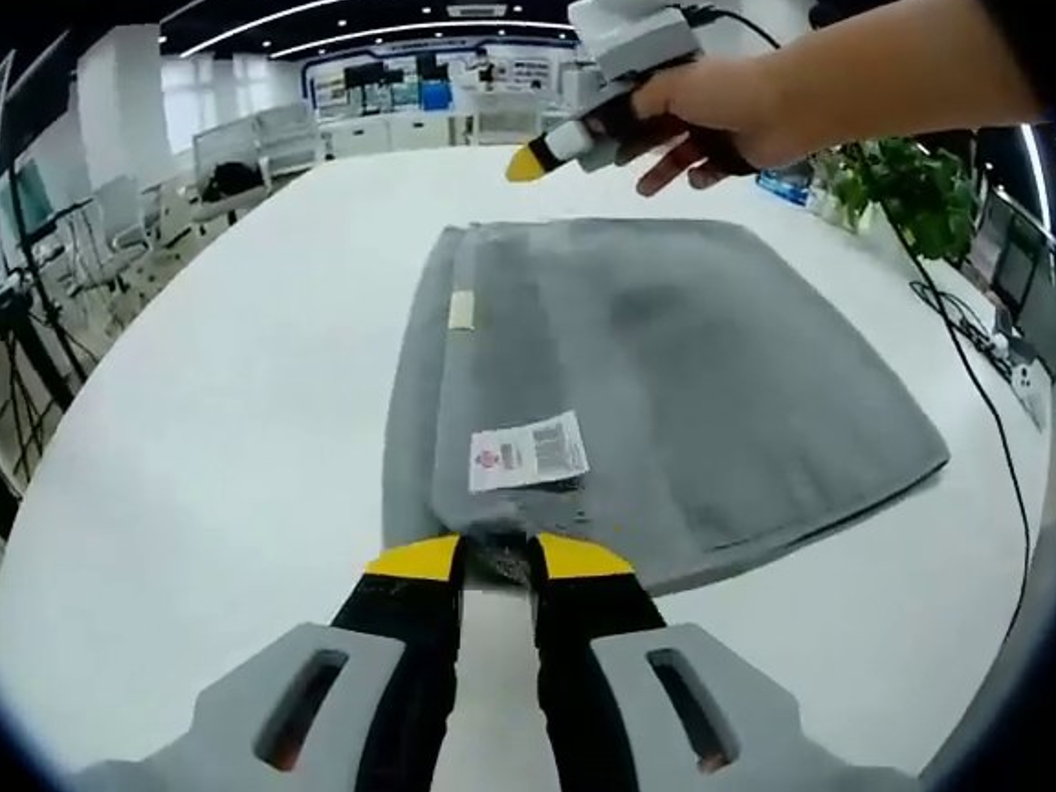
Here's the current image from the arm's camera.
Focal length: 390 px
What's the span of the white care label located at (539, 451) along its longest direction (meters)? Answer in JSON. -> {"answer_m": 0.05}
